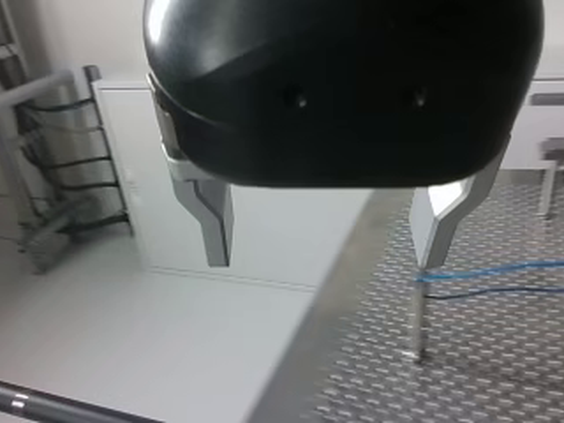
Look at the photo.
The distance from the camera to the upright post seen at (420, 321) is fifty centimetres.
Taking depth into account, pixel (113, 189) and the upright post seen at (420, 321) are one hundred eighty-four centimetres apart.
Relative to the camera, pixel (113, 189) sits at a depth of two hundred fifteen centimetres.
